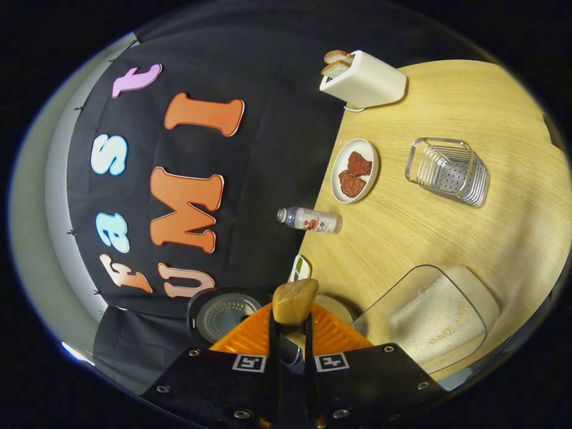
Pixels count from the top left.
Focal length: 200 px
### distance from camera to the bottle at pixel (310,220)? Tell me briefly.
The distance between the lens and the bottle at pixel (310,220) is 518 millimeters.

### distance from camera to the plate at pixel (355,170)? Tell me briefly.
The distance between the lens and the plate at pixel (355,170) is 506 millimeters.

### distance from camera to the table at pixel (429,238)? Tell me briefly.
The distance between the lens and the table at pixel (429,238) is 256 millimeters.

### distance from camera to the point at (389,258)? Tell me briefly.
The distance between the lens and the point at (389,258) is 346 millimeters.

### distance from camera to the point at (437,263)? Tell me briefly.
The distance between the lens and the point at (437,263) is 225 millimeters.

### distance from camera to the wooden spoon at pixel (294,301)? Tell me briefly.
The distance between the lens and the wooden spoon at pixel (294,301) is 106 millimeters.

